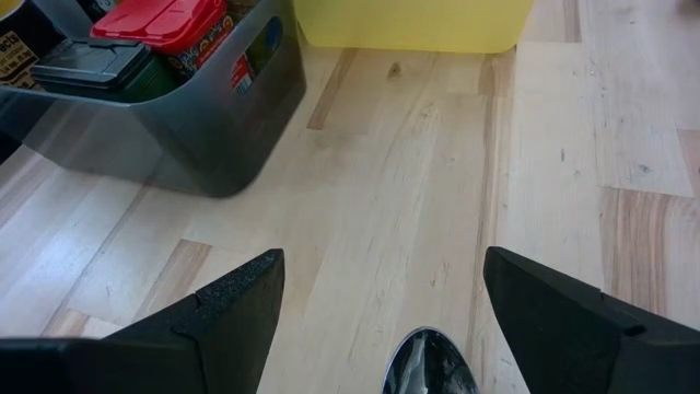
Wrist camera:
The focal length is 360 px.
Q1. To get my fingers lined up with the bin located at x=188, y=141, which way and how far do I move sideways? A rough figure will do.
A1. Something like 9cm left.

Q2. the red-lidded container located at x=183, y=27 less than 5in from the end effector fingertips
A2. No

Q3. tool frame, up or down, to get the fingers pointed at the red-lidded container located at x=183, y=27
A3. Shift up.

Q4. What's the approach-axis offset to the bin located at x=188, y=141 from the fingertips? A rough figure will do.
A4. About 8cm along the axis.

